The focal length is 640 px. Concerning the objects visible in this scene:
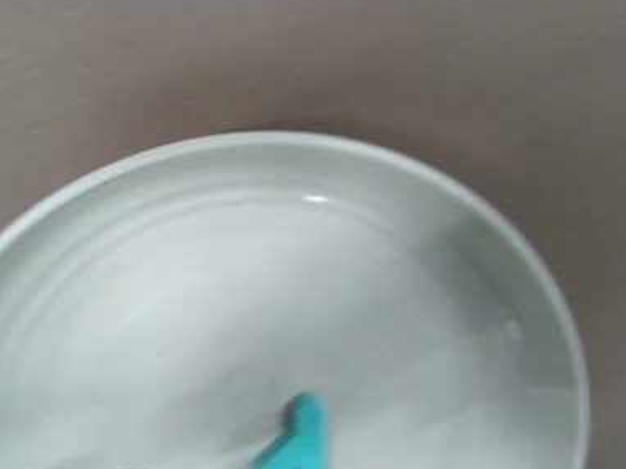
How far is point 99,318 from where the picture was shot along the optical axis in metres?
0.178

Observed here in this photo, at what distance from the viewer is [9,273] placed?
0.160m

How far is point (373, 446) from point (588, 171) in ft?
0.367

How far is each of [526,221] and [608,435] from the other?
0.294 feet

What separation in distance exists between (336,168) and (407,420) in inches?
3.52

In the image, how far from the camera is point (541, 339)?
0.190 m

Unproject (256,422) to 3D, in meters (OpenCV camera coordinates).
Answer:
(-0.018, 0.059, 0.195)

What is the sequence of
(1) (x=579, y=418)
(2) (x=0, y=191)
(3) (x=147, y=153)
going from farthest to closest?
1. (1) (x=579, y=418)
2. (2) (x=0, y=191)
3. (3) (x=147, y=153)

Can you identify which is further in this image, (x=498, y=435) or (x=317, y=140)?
(x=498, y=435)

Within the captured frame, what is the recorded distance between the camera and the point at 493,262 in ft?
0.600

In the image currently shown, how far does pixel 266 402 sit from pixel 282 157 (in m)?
0.078

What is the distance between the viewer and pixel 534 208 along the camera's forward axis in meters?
0.204

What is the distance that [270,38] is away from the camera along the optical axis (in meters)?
0.179

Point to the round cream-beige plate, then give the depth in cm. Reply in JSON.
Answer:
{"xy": [43, 297], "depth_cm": 17.1}

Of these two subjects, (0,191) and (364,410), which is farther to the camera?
(364,410)

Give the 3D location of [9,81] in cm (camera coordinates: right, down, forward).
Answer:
(-8.0, -4.0, 16.7)

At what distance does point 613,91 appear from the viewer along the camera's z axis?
20.2cm

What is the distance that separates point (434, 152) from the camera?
0.194 metres
